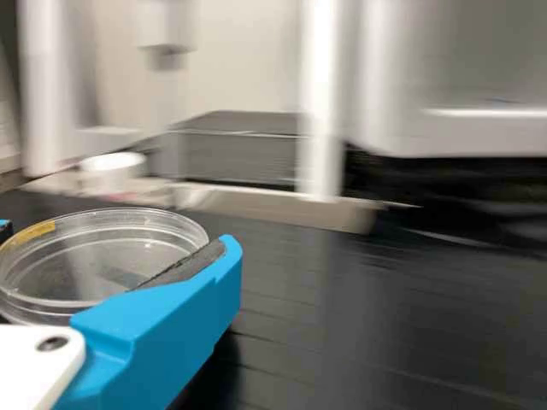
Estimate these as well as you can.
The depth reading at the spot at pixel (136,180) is 0.36 m.
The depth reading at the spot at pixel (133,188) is 0.36 m.
